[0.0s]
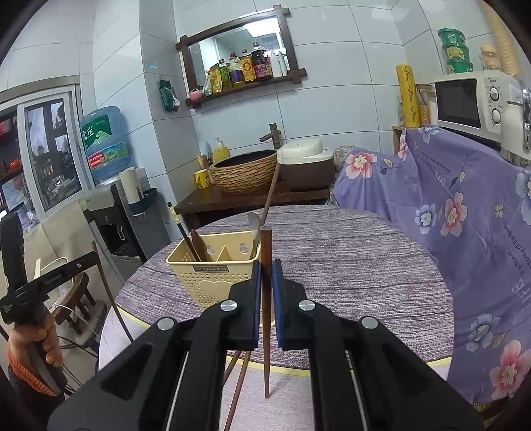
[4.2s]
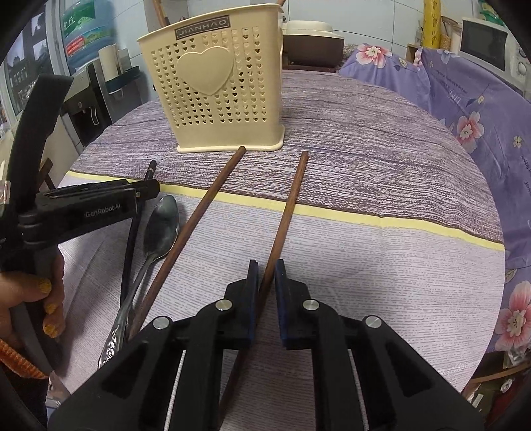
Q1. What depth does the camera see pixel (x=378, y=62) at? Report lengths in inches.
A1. approx. 19.1 inches

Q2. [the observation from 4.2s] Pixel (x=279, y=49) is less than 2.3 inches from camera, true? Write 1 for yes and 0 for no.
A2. 0

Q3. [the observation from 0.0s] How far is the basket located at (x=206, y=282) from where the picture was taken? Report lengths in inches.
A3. approx. 10.7 inches

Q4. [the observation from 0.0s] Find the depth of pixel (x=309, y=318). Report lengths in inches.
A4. approx. 2.7 inches

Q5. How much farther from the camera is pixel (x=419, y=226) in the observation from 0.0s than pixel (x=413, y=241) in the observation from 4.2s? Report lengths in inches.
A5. 21.9 inches

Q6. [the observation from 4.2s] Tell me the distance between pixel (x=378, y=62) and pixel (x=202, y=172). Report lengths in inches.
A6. approx. 28.9 inches

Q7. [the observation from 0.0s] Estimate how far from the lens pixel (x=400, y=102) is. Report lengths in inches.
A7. approx. 36.0 inches

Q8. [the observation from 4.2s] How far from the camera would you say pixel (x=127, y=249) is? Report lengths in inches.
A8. approx. 5.6 inches

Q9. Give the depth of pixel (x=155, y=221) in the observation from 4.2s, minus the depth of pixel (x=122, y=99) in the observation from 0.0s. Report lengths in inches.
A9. -26.2 inches

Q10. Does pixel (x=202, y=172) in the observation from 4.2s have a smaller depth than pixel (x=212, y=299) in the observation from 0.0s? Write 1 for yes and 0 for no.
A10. 1

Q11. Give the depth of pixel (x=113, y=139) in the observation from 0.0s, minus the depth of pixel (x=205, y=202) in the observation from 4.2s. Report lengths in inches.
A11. 24.4 inches

